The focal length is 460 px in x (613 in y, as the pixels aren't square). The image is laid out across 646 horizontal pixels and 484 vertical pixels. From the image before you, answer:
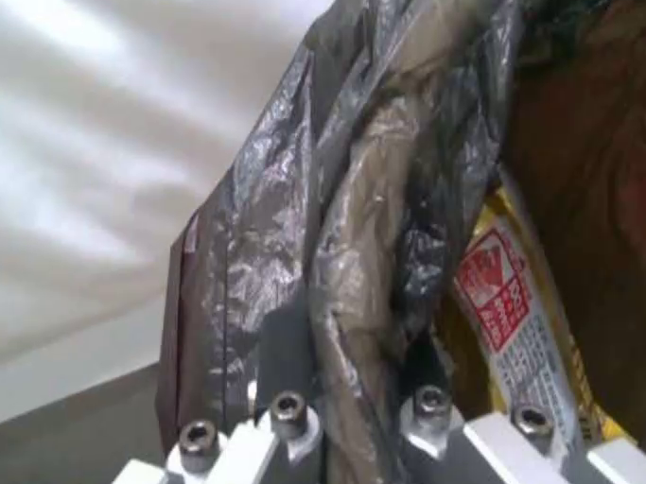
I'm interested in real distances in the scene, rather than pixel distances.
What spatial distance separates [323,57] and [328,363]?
7.4 cm

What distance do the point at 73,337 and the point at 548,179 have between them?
0.266 meters

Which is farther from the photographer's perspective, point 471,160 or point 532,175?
point 532,175

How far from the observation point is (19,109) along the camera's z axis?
177 millimetres

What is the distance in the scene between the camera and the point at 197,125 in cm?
20.6

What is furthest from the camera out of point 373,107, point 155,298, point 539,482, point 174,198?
point 155,298

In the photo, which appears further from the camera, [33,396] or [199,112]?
[33,396]

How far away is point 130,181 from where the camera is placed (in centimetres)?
21.1

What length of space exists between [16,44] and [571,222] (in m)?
0.236

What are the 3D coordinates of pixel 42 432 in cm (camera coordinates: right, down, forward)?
(-28.4, 14.4, 43.7)

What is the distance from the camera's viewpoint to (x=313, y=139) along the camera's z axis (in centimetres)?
13.6

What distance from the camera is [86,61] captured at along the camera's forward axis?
0.581ft

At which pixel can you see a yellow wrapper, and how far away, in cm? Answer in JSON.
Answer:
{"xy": [521, 325], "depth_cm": 18.7}

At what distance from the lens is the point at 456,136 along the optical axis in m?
0.118

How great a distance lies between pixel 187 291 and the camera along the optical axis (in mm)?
150

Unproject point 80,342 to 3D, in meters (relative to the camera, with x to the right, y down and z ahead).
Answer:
(-0.151, 0.047, 0.274)

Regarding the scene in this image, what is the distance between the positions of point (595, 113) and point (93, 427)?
45.7 cm

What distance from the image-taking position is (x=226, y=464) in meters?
0.083
